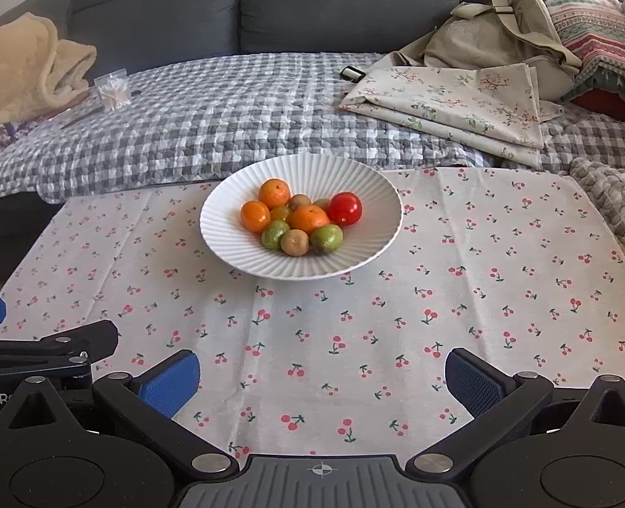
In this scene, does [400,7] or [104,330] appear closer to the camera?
[104,330]

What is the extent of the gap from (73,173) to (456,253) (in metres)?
0.61

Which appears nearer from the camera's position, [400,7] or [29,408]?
[29,408]

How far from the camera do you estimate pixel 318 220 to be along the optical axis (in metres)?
0.39

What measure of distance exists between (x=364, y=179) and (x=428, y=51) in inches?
18.90

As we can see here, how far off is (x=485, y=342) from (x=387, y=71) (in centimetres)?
52.5

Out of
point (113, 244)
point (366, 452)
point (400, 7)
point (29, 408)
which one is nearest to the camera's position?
point (29, 408)

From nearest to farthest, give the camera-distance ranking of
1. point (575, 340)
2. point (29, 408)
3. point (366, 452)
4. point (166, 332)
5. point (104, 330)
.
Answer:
point (29, 408), point (104, 330), point (366, 452), point (575, 340), point (166, 332)

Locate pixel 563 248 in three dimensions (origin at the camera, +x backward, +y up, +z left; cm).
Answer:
(-35.9, 0.7, -28.1)

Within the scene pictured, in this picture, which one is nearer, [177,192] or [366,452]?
[366,452]

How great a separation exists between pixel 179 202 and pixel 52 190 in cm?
29.5

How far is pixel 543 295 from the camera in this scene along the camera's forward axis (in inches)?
12.88

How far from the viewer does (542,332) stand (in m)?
0.30

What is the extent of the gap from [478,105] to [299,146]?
0.30 metres

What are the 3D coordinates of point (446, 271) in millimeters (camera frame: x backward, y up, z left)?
(-371, -18, -137)

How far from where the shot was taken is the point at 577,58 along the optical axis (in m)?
0.47

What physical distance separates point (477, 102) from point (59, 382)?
639mm

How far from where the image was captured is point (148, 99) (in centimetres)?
67.2

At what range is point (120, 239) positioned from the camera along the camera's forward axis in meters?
0.46

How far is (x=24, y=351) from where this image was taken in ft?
0.38

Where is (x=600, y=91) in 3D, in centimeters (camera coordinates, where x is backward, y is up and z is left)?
(-50.2, 30.5, -52.8)

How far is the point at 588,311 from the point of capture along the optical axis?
300 mm

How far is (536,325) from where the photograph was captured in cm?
30.6
